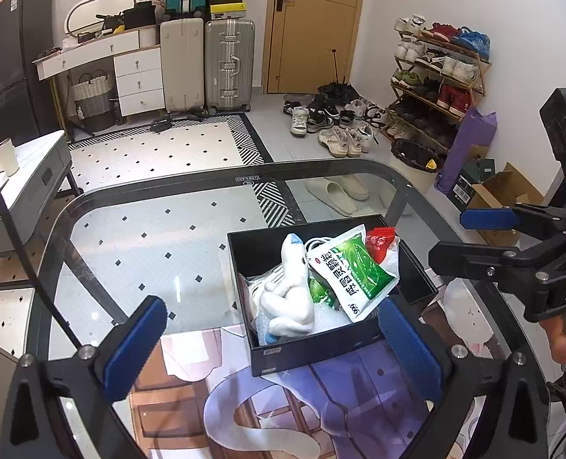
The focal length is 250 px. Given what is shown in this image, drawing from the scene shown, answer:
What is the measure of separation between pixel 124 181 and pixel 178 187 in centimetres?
90.5

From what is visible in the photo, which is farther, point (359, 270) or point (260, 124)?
point (260, 124)

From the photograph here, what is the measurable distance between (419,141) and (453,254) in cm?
180.4

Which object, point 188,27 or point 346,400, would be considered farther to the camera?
point 188,27

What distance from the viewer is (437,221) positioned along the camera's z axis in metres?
0.424

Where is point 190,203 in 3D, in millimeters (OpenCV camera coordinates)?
(-383, -108, 1003)

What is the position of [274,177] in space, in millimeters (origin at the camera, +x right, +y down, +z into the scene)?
(-15, -97, 460)

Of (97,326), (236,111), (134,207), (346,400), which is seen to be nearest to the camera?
(346,400)

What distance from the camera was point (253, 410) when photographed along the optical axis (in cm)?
18.3

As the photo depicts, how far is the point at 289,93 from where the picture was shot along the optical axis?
2222 mm

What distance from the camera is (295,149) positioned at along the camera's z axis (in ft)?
4.627

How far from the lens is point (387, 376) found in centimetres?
21.3

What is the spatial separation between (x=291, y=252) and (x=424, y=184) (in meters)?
0.943

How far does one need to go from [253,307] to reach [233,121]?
5.429 feet

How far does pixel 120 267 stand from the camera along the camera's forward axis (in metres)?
0.741

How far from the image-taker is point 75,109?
1390 mm

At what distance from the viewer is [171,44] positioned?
3.987 feet

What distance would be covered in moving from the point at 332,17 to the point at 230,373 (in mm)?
2639

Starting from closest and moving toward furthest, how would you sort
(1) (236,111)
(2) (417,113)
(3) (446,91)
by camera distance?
1. (3) (446,91)
2. (2) (417,113)
3. (1) (236,111)

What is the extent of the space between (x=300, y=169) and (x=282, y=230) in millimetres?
256

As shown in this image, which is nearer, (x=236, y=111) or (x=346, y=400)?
(x=346, y=400)

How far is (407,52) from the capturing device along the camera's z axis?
1208 millimetres

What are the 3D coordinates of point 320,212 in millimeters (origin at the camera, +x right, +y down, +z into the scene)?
(157, -71, 1045)
